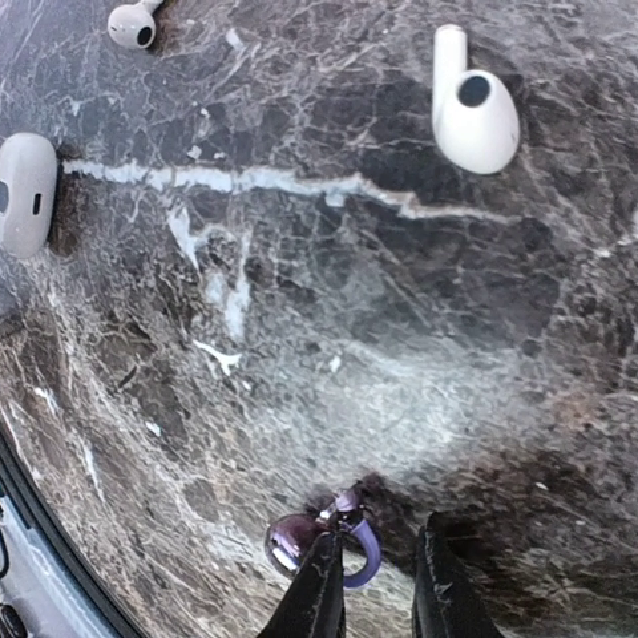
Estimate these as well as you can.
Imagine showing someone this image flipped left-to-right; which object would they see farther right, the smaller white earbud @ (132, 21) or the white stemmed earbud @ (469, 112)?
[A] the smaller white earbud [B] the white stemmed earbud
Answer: A
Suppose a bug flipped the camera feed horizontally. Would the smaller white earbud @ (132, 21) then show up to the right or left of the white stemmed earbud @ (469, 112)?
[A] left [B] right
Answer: B
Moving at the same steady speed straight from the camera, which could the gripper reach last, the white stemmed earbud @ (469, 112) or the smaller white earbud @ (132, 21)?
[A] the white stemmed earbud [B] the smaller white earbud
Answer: B
